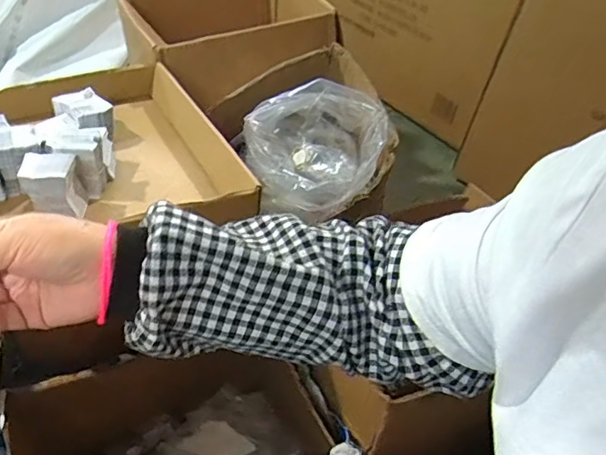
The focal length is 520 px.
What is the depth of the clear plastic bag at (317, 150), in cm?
80.1
